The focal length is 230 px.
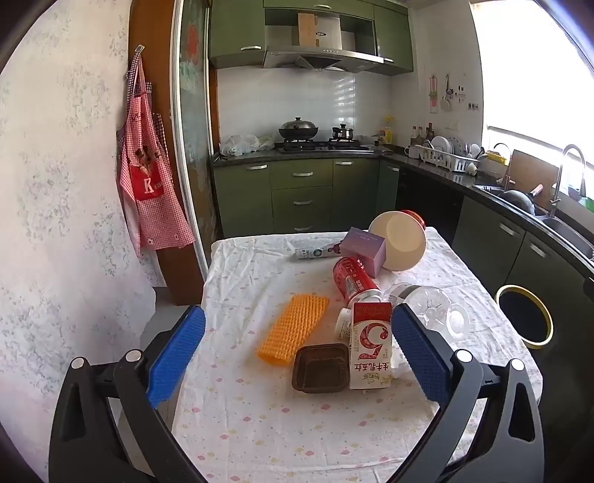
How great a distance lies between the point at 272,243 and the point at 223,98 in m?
1.790

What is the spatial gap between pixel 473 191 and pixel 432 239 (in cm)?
57.7

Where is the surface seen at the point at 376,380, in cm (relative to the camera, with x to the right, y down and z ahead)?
(9.8, 16.2, 22.7)

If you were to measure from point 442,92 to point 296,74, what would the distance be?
1.287 m

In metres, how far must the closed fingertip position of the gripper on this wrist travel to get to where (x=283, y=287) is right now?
0.316

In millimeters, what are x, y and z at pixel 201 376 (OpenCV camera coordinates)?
(-133, 188, 269)

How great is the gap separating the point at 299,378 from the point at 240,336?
12.4 cm

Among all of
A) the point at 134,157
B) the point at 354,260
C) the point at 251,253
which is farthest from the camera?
the point at 134,157

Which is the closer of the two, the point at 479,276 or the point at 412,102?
the point at 479,276

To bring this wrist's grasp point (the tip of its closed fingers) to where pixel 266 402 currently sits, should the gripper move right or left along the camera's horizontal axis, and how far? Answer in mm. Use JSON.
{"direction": "left", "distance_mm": 37}

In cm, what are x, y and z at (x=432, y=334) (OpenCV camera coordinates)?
(5.6, 3.6, 7.5)

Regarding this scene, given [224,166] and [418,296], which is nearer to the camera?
[418,296]

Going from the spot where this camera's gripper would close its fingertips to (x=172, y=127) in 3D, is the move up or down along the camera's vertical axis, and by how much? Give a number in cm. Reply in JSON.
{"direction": "up", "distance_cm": 53.5}

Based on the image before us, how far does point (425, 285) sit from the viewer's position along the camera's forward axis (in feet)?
1.380

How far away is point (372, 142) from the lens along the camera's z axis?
5.987 ft

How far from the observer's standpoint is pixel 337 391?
23.6cm

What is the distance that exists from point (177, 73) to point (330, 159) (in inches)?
47.08

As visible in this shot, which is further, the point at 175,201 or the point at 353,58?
the point at 353,58

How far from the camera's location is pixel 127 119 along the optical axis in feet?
2.294

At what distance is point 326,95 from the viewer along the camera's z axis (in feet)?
5.866

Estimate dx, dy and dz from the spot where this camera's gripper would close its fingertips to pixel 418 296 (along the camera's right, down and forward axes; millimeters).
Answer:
(145, 25, 106)

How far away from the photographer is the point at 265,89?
66.02 inches

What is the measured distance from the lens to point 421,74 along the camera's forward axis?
1374 mm

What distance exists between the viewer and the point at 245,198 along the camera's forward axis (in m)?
1.617

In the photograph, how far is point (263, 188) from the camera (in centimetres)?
160.5

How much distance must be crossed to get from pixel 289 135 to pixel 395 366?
173.3 cm

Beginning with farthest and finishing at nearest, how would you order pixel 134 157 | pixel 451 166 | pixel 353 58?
pixel 353 58, pixel 451 166, pixel 134 157
